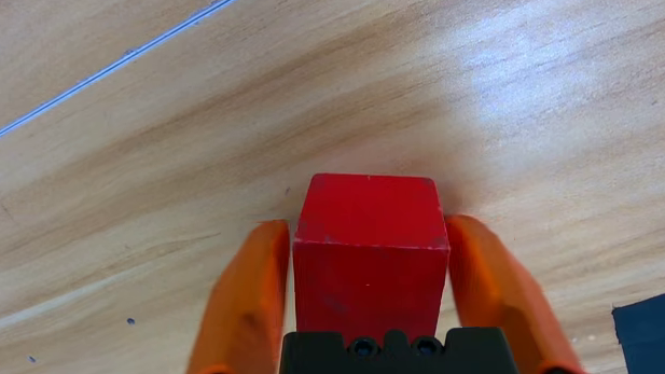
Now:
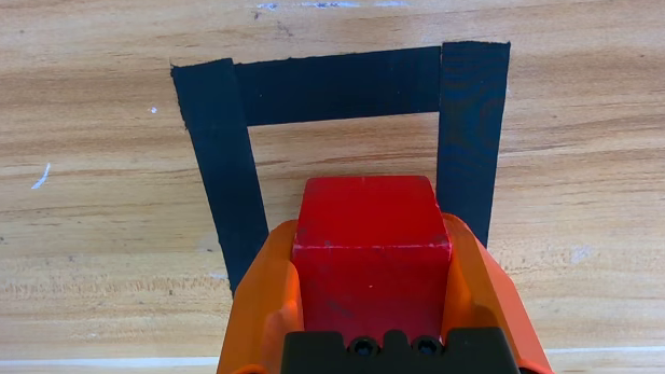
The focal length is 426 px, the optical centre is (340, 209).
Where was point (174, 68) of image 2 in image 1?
[615, 309]
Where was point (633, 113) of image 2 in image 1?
out of view
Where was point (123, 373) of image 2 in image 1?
out of view
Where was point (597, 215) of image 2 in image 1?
out of view
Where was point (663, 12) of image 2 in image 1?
out of view
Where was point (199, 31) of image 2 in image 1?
[643, 282]
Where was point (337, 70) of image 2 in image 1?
out of view
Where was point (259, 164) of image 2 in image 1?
out of view
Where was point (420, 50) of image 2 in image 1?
out of view
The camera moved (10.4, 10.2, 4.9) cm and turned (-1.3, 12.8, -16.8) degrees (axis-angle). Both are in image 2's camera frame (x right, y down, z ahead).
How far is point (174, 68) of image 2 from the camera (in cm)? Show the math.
In image 1: (615, 309)
Lens distortion: small
Without the rotation = (615, 309) rotated by (1.3, -12.8, 16.8) degrees = (462, 344)
Shift in x = 462 - 174 = 288 px
Pixels from centre = 462 - 340 = 122 px
Depth = (focal length · move right - pixels from centre · move ahead) / shift = (426 · 10.4 - 122 · 4.9) / 288 = (4430.4 - 597.8) / 288 = 3832.6 / 288 = 13.3 cm
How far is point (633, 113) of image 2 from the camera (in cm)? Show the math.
In image 1: out of view, so can't triangulate
Depth ≈ 13.2 cm
